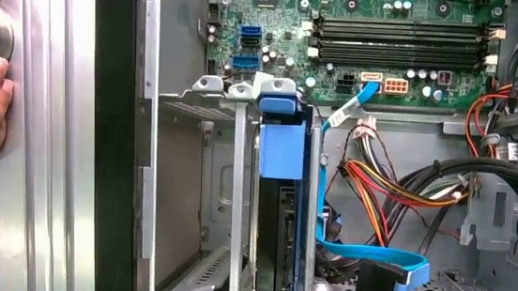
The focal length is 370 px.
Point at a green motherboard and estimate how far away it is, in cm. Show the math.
Pixel: (319, 22)
Endpoints: (208, 26), (492, 36)
Apparent size = √((492 - 208)² + (36 - 26)²) = 284 px
Actual size ≈ 23.0 cm
Depth = focal length × actual size / apparent size = 370 × 23.0 / 284 = 30.0 cm
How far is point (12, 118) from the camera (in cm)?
35.0
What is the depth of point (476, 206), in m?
0.278
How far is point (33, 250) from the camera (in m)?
0.361
